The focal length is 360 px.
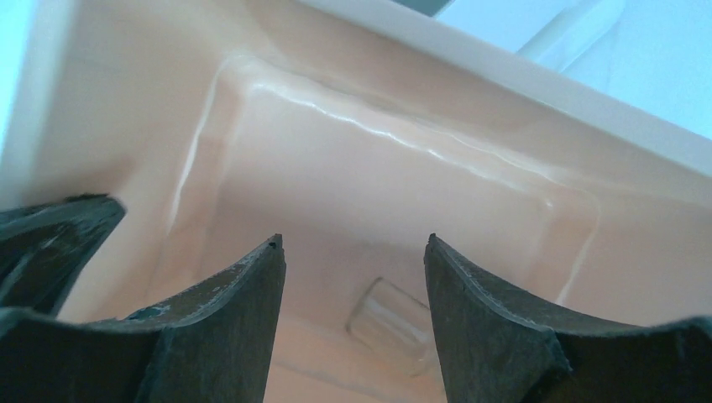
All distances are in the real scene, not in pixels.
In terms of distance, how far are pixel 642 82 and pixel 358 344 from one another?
304mm

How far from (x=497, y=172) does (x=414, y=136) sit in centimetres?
7.1

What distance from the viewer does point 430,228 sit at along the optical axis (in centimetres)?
28.7

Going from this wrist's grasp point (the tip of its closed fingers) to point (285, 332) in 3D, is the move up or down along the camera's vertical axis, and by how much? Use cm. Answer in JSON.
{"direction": "down", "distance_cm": 9.0}

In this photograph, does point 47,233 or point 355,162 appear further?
point 355,162

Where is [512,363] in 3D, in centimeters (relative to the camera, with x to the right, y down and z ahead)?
(2.8, 3.0, 6.6)

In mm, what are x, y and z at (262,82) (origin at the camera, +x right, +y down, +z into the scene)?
(-71, -87, 265)

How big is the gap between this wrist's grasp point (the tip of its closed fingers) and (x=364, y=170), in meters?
0.138

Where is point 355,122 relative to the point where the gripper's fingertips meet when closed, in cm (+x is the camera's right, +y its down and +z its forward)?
(-0.1, -7.7, 12.4)

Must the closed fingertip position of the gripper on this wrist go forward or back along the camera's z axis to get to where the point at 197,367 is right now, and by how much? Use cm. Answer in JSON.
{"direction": "back", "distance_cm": 8.3}

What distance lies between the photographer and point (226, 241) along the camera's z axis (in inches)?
11.26

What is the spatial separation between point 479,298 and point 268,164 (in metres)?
0.224

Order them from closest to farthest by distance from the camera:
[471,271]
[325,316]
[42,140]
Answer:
[471,271] < [42,140] < [325,316]

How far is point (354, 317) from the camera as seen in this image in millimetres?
295

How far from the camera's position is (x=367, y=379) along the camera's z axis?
0.988 ft

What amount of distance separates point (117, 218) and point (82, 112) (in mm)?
44

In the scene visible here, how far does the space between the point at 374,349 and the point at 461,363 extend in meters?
0.216

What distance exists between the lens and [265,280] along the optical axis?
11.4 centimetres

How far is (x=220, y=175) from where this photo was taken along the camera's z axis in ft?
0.918

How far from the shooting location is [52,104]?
12.5 centimetres

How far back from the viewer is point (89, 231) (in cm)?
13.9

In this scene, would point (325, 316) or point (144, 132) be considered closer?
point (144, 132)

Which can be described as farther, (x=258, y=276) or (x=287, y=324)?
(x=287, y=324)

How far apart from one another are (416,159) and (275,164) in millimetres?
109

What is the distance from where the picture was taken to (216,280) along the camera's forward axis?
0.315ft

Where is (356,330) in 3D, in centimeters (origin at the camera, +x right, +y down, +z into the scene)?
(-0.2, 10.5, 29.6)

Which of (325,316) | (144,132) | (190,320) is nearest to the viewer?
(190,320)
